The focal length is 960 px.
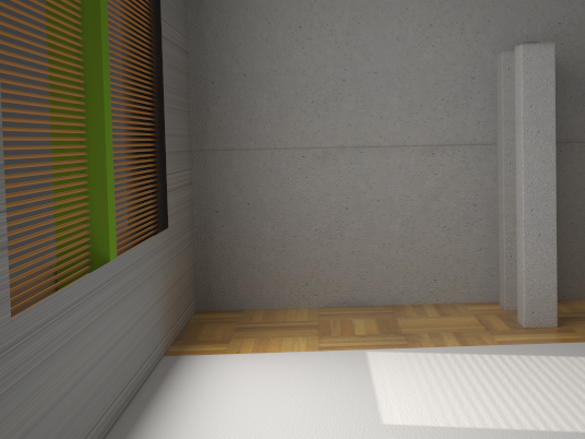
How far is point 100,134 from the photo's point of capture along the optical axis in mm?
3955

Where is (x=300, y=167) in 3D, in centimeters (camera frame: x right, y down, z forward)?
(6, -35, 655)

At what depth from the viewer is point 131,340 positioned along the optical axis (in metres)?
4.40

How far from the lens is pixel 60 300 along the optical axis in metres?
3.24

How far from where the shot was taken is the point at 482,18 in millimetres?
6435

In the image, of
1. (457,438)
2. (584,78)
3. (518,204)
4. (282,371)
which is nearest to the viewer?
(457,438)

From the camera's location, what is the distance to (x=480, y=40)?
645cm

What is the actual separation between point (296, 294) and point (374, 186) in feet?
2.99

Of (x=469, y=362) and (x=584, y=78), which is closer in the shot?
(x=469, y=362)

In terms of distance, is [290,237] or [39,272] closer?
[39,272]

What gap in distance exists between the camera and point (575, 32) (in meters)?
6.42

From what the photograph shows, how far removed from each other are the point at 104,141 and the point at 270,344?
1.93 m

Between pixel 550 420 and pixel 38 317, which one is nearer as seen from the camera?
pixel 38 317

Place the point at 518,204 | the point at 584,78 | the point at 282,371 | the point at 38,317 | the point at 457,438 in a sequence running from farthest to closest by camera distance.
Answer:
the point at 584,78 → the point at 518,204 → the point at 282,371 → the point at 457,438 → the point at 38,317

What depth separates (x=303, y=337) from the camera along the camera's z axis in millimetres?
5614

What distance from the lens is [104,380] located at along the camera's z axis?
3.84 meters

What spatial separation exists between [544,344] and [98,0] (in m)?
2.94

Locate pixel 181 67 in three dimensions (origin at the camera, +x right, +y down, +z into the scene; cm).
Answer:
(-70, -97, 620)

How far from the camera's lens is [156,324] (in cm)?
506

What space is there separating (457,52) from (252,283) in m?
2.10

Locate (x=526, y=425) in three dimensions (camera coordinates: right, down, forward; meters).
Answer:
(0.92, 0.81, 3.76)

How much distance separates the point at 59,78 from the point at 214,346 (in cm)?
205

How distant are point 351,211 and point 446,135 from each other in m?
0.83
